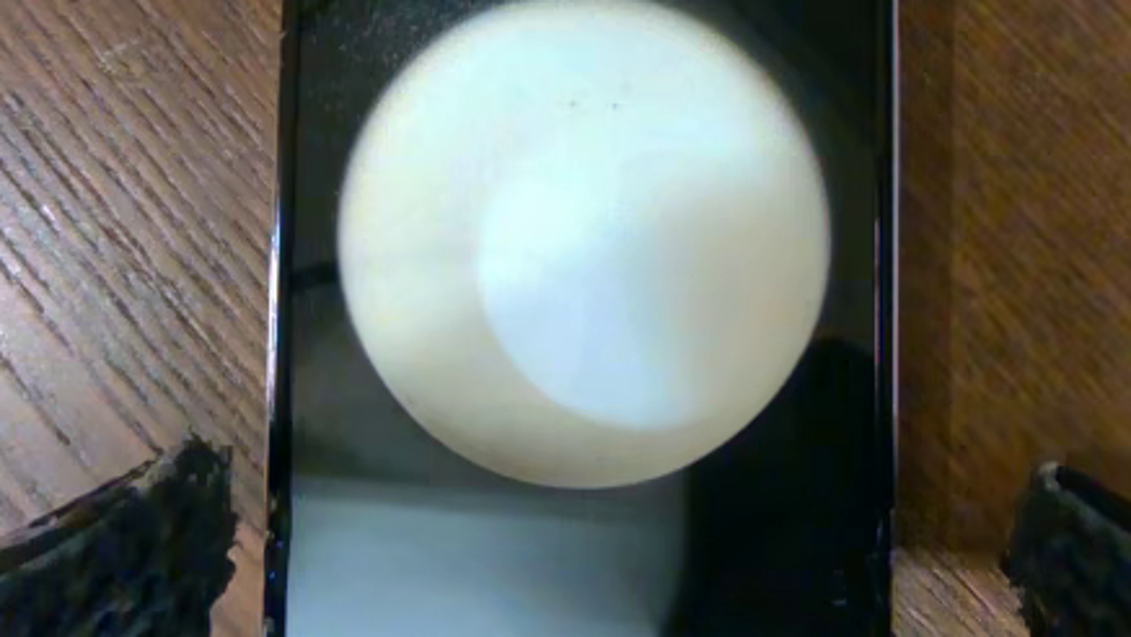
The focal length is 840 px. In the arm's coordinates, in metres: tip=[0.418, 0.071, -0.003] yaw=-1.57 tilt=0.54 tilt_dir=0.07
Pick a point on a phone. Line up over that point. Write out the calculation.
Phone: pixel (581, 324)
Where the gripper would land: (629, 505)
Error right in the image ≈ -0.005 m
Error up in the image ≈ 0.021 m
Image right, in the arm's axes = (cos(yaw), sin(yaw)) = (cos(-1.57), sin(-1.57)) = (0.001, -1.000)
Image up, in the arm's axes = (-sin(yaw), cos(yaw)) = (1.000, 0.001)
Move = error right × image right + error up × image up = -0.005 × (0.001, -1.000) + 0.021 × (1.000, 0.001) = (0.021, 0.005) m
New position = tip + move = (0.418, 0.071) + (0.021, 0.005) = (0.439, 0.076) m
Length of the move = √(0.021² + 0.005²) = 0.022 m
Lined up to begin with (within 0.02 m)? 0.022 ≥ 0.02, so no
